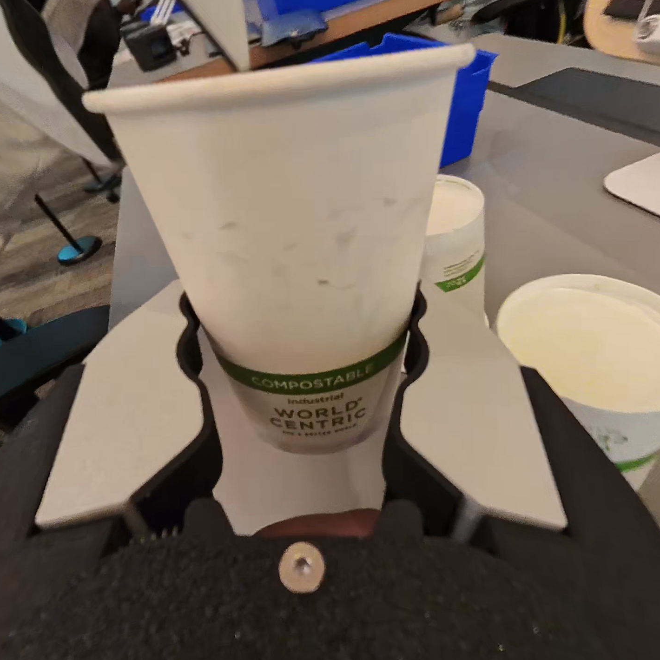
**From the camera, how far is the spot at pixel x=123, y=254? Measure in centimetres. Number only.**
44.6

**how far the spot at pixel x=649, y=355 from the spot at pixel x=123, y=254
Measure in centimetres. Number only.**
49.3

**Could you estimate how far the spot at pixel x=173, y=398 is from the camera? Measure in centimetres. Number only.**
7.8

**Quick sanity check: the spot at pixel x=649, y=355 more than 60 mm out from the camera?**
yes

